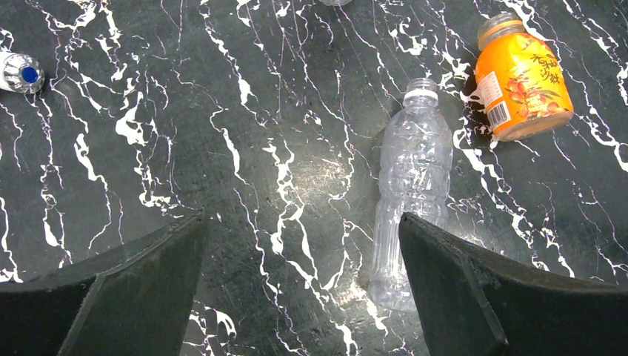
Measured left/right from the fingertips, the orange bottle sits 19.0 cm to the right.
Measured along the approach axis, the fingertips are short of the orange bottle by 16.6 cm.
